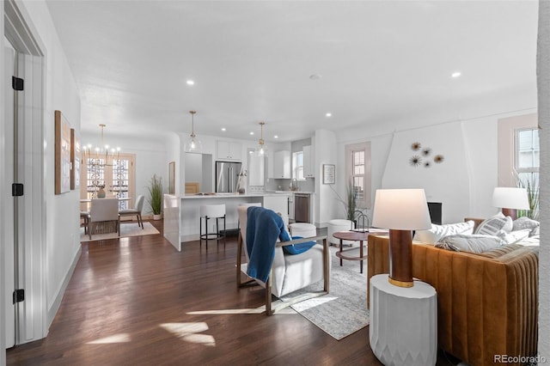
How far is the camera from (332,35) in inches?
98.2

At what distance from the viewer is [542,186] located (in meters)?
0.43

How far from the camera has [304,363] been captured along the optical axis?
68.6 inches

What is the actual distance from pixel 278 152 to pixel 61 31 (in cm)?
644

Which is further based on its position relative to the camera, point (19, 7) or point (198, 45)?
point (198, 45)

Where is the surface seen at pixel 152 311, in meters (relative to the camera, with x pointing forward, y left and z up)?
(2.43, 1.15, -1.21)

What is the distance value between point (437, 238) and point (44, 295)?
10.3 ft

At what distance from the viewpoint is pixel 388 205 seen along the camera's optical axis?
1.79 meters

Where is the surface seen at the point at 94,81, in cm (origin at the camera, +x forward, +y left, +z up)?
(360, 252, 142)

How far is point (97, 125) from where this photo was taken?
6273 millimetres

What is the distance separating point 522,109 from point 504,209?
1.70 m

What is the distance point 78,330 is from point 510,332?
307 cm

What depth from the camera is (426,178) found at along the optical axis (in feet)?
16.9

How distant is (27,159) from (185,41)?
1698mm

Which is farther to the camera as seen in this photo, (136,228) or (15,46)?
(136,228)

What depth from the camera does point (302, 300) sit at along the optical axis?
2631 millimetres

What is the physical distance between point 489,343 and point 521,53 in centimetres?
303

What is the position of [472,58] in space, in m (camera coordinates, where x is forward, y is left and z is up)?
(2.94, -2.24, 1.41)

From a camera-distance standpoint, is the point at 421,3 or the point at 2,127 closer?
the point at 2,127

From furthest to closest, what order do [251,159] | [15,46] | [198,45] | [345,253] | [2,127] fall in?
1. [251,159]
2. [345,253]
3. [198,45]
4. [15,46]
5. [2,127]

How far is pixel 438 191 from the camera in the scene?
16.3 ft

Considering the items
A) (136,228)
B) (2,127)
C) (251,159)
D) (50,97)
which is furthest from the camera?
(251,159)

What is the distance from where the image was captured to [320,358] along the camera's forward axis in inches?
70.3
